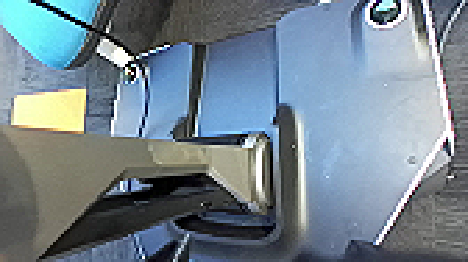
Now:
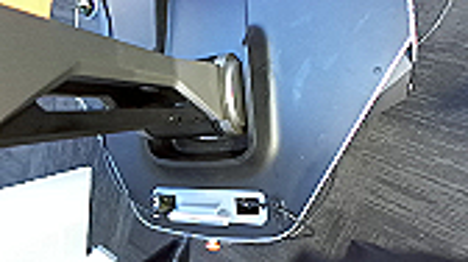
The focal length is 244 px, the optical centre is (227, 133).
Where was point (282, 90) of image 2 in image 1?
[311, 171]
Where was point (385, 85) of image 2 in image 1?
[422, 177]
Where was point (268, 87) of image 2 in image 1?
[297, 166]
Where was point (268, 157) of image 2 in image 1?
[296, 240]
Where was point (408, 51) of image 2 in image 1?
[445, 146]
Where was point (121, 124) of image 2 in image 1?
[156, 219]
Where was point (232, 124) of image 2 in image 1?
[260, 205]
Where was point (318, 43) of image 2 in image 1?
[349, 127]
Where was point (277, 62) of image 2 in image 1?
[306, 142]
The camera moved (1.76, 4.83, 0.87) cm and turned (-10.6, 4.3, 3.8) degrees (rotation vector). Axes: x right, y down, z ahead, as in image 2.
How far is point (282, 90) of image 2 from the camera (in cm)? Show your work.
Same point in image 1: (311, 171)
Lens distortion: small
Without the rotation = (311, 171) rotated by (10.6, -4.3, -3.8) degrees = (291, 120)
Shift in y = 120 - 90 = 30 px
Pixels from centre = 120 - 133 = -13 px
Depth = (focal length × move down - pixels from centre × move ahead) / shift = (244 × 4.83 - (-13) × 0.87) / 30 = (1178.52 - (-11.31)) / 30 = 1189.83 / 30 = 39.7 cm
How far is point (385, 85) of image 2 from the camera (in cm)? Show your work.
Same point in image 1: (422, 177)
Lens distortion: small
Without the rotation = (422, 177) rotated by (10.6, -4.3, -3.8) degrees = (393, 119)
Shift in y = 119 - 85 = 34 px
Pixels from centre = 119 - 133 = -14 px
Depth = (focal length × move down - pixels from centre × move ahead) / shift = (244 × 4.83 - (-14) × 0.87) / 34 = (1178.52 - (-12.18)) / 34 = 1190.7 / 34 = 35.0 cm
